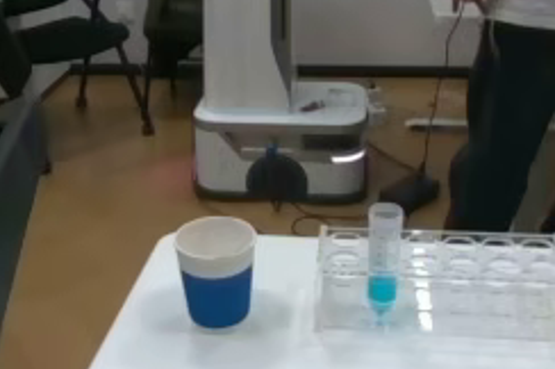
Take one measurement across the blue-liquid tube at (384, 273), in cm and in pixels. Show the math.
Real size ≈ 10.6 cm
Edge pixels: (383, 315), (387, 204)
Apparent size = √((387 - 383)² + (315 - 204)²) = 111 px
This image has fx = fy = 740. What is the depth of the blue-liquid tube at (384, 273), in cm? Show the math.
Depth = focal length · real size / apparent size = 740 · 10.6 / 111 = 70.7 cm
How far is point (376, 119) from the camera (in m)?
3.106
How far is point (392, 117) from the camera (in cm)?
322.6
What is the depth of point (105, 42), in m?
2.827
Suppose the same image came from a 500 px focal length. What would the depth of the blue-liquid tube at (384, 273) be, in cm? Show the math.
Depth = focal length · real size / apparent size = 500 · 10.6 / 111 = 47.7 cm
